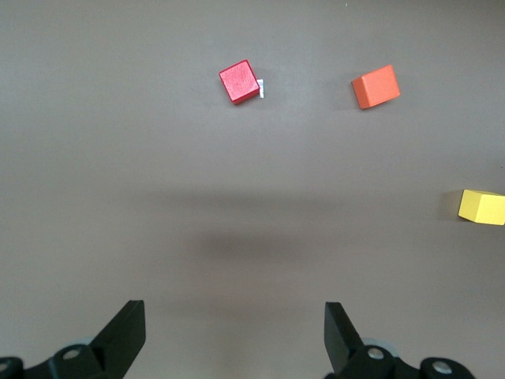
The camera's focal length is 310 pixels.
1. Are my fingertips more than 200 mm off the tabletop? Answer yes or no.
yes
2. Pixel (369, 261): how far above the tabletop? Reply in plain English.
It's 0 mm up.
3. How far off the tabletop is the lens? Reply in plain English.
It's 540 mm up.
